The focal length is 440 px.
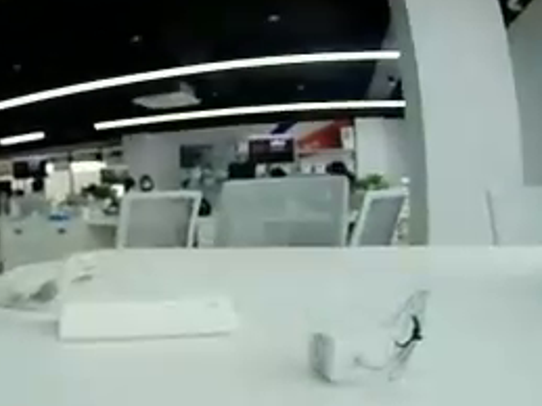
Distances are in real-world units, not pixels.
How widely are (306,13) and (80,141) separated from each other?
2758 mm

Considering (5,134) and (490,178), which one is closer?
(490,178)

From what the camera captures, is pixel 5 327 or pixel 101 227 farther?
pixel 101 227

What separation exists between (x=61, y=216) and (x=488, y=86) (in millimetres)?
3004

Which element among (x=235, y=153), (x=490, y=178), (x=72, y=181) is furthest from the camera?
(x=235, y=153)

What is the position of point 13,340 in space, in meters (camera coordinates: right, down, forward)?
(-0.285, 0.155, 0.420)

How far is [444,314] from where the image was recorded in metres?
0.53

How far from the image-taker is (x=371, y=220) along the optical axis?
6.503 ft

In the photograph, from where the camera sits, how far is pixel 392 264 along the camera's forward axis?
0.90 metres

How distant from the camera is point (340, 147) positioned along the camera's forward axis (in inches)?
192.51

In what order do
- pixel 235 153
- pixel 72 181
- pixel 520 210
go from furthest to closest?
pixel 235 153
pixel 72 181
pixel 520 210

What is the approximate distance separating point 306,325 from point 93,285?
413 mm

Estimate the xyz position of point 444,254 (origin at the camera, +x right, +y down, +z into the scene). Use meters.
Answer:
(0.428, 0.113, 1.017)

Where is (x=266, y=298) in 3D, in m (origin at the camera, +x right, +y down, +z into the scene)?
(-0.004, 0.139, 0.643)

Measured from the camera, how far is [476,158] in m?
2.60

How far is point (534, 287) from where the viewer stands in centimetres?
64.0

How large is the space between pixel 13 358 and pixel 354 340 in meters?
0.33

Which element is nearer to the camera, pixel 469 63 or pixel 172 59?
pixel 469 63

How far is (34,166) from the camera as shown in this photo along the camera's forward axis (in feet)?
14.64

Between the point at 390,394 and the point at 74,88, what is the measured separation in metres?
4.95

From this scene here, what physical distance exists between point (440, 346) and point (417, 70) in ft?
8.51

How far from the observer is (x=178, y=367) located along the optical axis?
0.38 metres

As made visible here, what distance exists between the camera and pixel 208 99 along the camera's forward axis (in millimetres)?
4914
